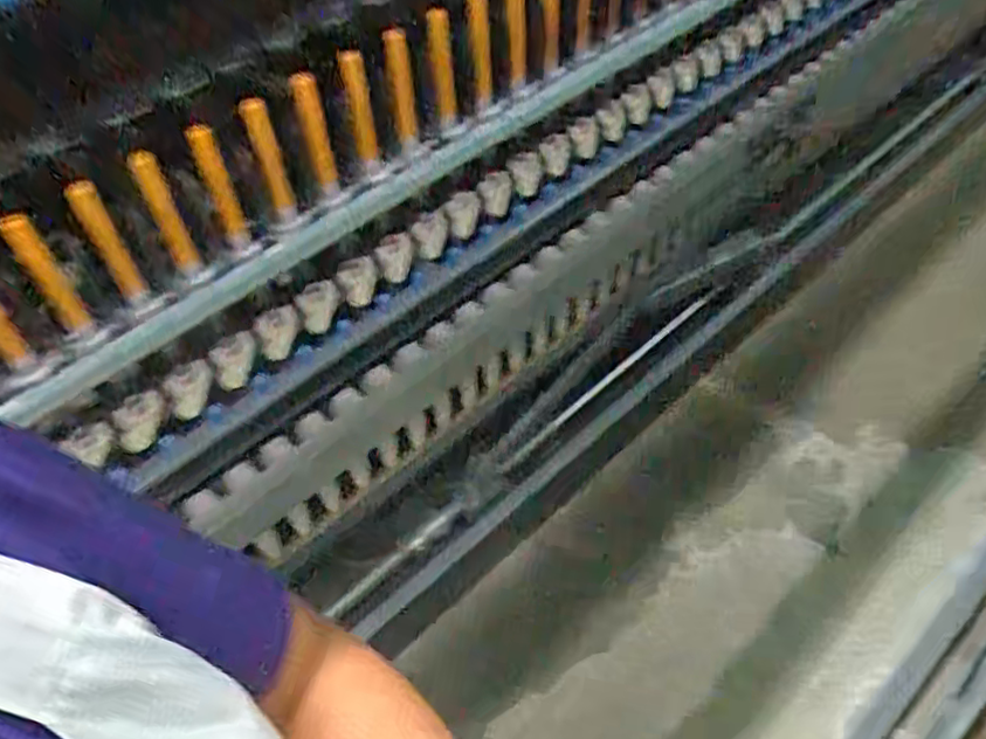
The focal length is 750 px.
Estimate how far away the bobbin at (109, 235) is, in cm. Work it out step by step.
Edge pixels: (74, 182), (138, 302)
Physical span ≈ 14.7 cm
Span in pixels = √((138 − 74)² + (302 − 182)²) = 136 px
Distance = focal length × physical span ÷ span in pixels = 750 × 14.7 ÷ 136 = 81.1 cm
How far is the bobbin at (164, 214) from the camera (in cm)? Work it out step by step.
Edge pixels: (136, 151), (192, 276)
Physical span ≈ 15.4 cm
Span in pixels = √((192 − 136)² + (276 − 151)²) = 137 px
Distance = focal length × physical span ÷ span in pixels = 750 × 15.4 ÷ 137 = 84.3 cm
